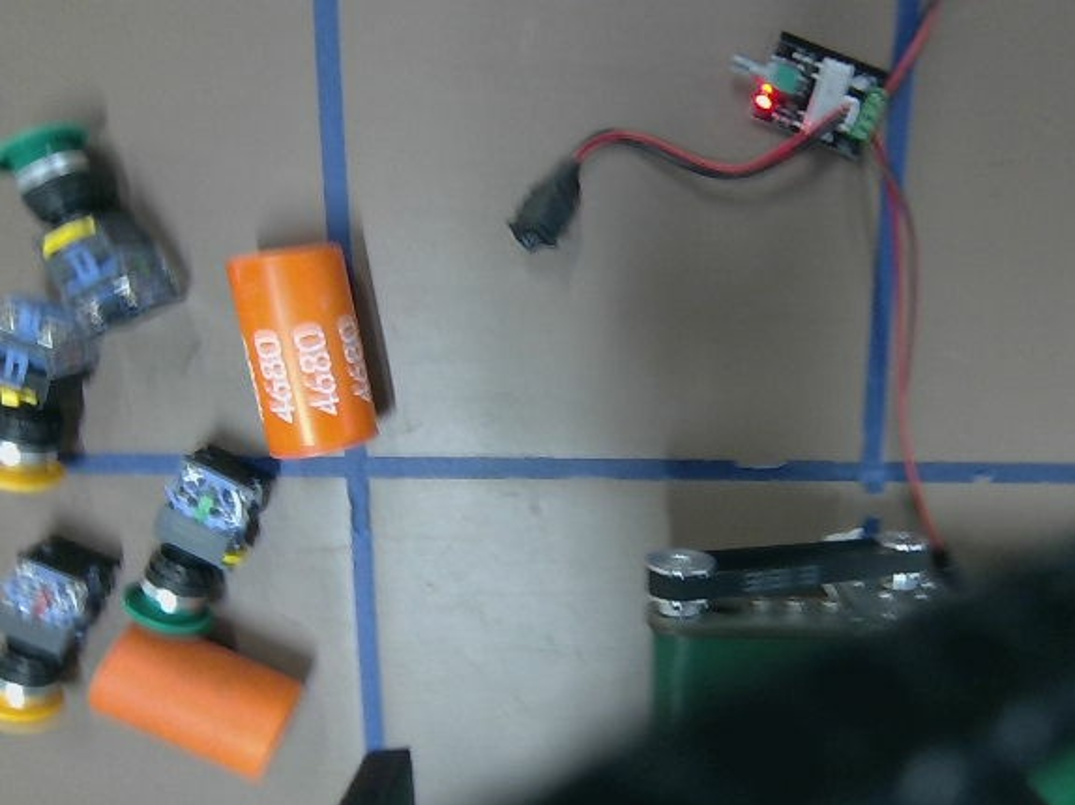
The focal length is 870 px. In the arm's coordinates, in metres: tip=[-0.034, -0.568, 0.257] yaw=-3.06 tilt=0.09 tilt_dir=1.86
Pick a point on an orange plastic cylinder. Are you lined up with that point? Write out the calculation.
Orange plastic cylinder: pixel (293, 300)
Where the gripper would land: (624, 468)
Offset right in the picture ≈ -0.134 m
Offset up in the picture ≈ 0.082 m
Picture right, in the arm's axes = (cos(yaw), sin(yaw)) = (cos(-3.06), sin(-3.06)) = (-0.997, -0.082)
Picture up, in the arm's axes = (-sin(yaw), cos(yaw)) = (0.082, -0.997)
Move = offset right · picture right + offset up · picture up = -0.134 · (-0.997, -0.082) + 0.082 · (0.082, -0.997) = (0.140, -0.071) m
Target = tip + move = (-0.034, -0.568) + (0.140, -0.071) = (0.106, -0.639) m
Distance to move = √(0.140² + (-0.071)²) = 0.157 m
Lined up (within 0.02 m)? 0.157 ≥ 0.02, so no
